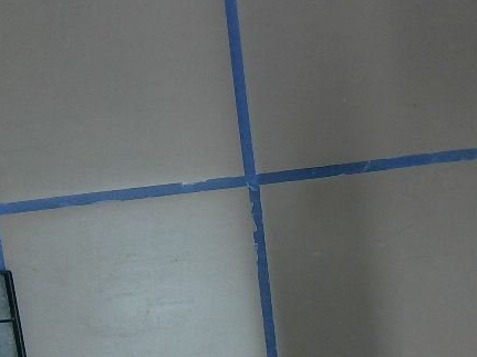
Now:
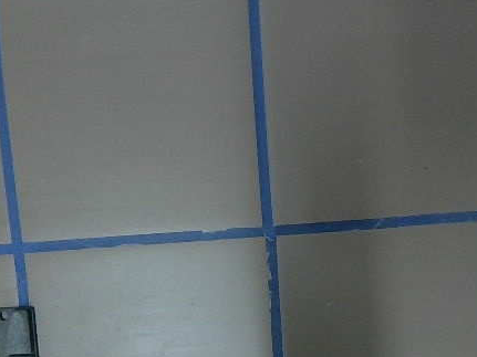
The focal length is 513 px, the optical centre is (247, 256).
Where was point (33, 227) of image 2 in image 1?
[3, 187]
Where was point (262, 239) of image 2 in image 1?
[245, 189]
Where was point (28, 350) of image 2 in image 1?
[8, 316]
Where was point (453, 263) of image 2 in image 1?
[445, 205]
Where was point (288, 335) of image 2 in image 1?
[276, 288]
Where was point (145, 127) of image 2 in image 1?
[114, 74]
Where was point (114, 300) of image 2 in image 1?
[94, 260]
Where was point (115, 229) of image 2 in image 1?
[90, 185]
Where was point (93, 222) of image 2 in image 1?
[66, 179]
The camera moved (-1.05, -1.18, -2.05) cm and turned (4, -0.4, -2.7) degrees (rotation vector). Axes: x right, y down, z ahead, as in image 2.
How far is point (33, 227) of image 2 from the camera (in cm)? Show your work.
Match in image 1: (3, 187)
Lens distortion: small
With the camera's turn undone = (3, 187) rotated by (-4, 0.4, 2.7) degrees = (12, 212)
Disparity in x = 12 - 33 = -21 px
Pixels from centre = 12 - 247 = -235 px
Depth = (focal length * move right - pixels from centre * move ahead) / disparity = (513 * (-1.05) - (-235) * (-2.05)) / (-21) = (-538.65 - 481.75) / (-21) = -1020.4 / (-21) = 48.6 cm
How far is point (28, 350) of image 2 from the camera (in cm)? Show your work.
Match in image 1: (8, 316)
Lens distortion: small
With the camera's turn undone = (8, 316) rotated by (-4, 0.4, 2.7) degrees = (7, 341)
Disparity in x = 7 - 28 = -21 px
Pixels from centre = 7 - 247 = -240 px
Depth = (focal length * move right - pixels from centre * move ahead) / disparity = (513 * (-1.05) - (-240) * (-2.05)) / (-21) = (-538.65 - 492) / (-21) = -1030.65 / (-21) = 49.1 cm
